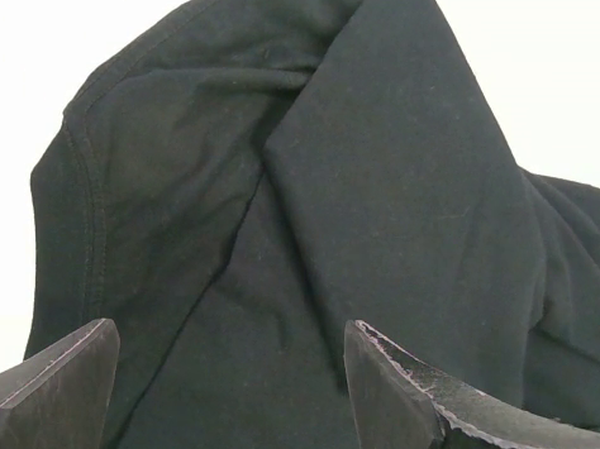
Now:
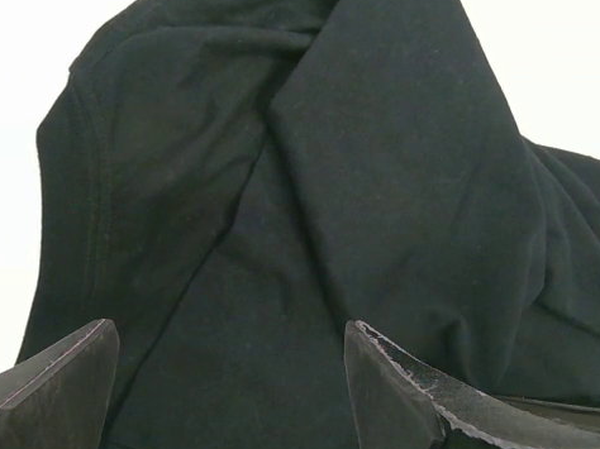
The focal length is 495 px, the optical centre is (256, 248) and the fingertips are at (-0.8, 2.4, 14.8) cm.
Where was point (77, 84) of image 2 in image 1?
[71, 127]
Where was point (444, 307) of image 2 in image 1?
[446, 339]
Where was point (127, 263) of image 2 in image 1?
[122, 304]
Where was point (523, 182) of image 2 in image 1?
[522, 214]
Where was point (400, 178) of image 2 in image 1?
[398, 213]
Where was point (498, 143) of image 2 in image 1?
[496, 177]
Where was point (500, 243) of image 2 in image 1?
[501, 275]
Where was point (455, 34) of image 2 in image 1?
[450, 71]
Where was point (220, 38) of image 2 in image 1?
[215, 79]
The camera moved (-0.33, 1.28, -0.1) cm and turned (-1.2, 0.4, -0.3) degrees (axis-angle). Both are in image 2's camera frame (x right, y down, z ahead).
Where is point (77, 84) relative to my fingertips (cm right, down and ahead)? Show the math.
In image 1: (71, 127)
Lens distortion: small
With the camera's turn undone = (71, 127) rotated by (1.2, -0.4, 0.3) degrees = (67, 115)
Shift in y = 115 - 84 = 31 px
Pixels from centre = 115 - 248 = -133 px
Depth = (focal length * move down - pixels from centre * move ahead) / shift = (495 * 1.28 - (-133) * (-0.1)) / 31 = (633.6 - 13.3) / 31 = 620.3 / 31 = 20.0 cm
Right of the camera = (x - centre x) * depth / focal length = (77 - 256) * 20.0 / 495 = -7.2 cm
Down from the camera = (y - centre y) * depth / focal length = (84 - 248) * 20.0 / 495 = -6.6 cm
Offset = (right, down, depth) - fingertips = (-7.2, -6.6, 20.0) - (-0.8, 2.4, 14.8) = (-6.4, -9.0, 5.2) cm
Would the fingertips close on that exact spot? no
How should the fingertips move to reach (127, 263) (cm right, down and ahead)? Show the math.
In image 1: (122, 304)
Lens distortion: small
With the camera's turn undone = (122, 304) rotated by (1.2, -0.4, 0.3) degrees = (118, 293)
Shift in y = 293 - 263 = 30 px
Pixels from centre = 293 - 248 = 45 px
Depth = (focal length * move down - pixels from centre * move ahead) / shift = (495 * 1.28 - 45 * (-0.1)) / 30 = (633.6 - (-4.5)) / 30 = 638.1 / 30 = 21.3 cm
Right of the camera = (x - centre x) * depth / focal length = (127 - 256) * 21.3 / 495 = -5.6 cm
Down from the camera = (y - centre y) * depth / focal length = (263 - 248) * 21.3 / 495 = 0.6 cm
Offset = (right, down, depth) - fingertips = (-5.6, 0.6, 21.3) - (-0.8, 2.4, 14.8) = (-4.8, -1.8, 6.5) cm
Would the fingertips close on that exact spot? no
